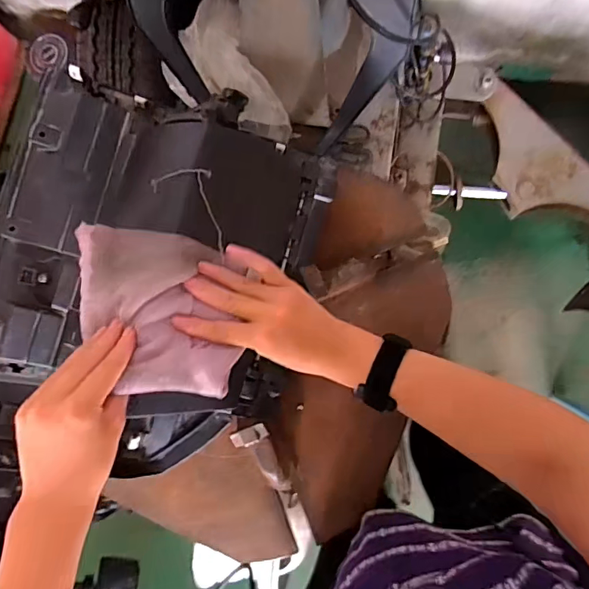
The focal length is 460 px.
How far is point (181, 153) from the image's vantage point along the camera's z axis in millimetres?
416

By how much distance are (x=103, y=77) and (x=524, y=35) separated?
40.59 inches

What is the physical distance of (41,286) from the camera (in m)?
0.514

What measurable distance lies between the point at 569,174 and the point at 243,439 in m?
0.832

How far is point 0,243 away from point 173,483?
371 mm

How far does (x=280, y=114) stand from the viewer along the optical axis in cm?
78.5

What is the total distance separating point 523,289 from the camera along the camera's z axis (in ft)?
3.812

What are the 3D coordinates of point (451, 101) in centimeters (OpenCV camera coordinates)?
(35.5, -43.5, 101.8)

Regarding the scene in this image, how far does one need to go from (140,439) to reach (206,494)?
4.92 inches

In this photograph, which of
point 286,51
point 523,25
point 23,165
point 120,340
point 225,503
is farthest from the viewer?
point 523,25

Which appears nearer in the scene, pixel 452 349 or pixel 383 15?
pixel 383 15

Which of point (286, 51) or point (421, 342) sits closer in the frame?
point (421, 342)

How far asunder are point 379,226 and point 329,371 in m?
0.279

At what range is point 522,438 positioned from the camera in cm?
31.5

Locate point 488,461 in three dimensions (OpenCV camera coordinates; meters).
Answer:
(0.143, 0.123, 0.336)

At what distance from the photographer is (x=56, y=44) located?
4.522ft

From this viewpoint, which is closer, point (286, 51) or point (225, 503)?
point (225, 503)

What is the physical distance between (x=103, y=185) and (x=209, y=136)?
17.4cm

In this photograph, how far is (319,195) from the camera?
0.586 metres

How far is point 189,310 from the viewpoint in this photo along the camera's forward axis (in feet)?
1.309

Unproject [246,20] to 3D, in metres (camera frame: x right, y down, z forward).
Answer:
(-0.073, -0.421, 0.704)

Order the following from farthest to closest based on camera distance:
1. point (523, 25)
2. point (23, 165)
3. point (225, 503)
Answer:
point (523, 25) → point (225, 503) → point (23, 165)

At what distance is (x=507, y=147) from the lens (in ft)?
3.091
